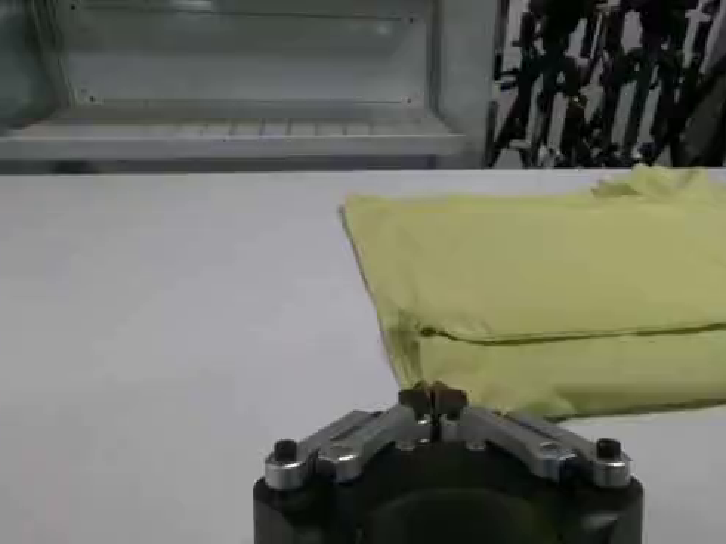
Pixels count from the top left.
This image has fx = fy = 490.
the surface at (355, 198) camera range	46.7 centimetres
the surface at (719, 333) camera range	28.0 centimetres
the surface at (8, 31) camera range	112.3 centimetres
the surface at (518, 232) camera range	41.1 centimetres
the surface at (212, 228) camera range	42.4 centimetres
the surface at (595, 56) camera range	97.3 centimetres
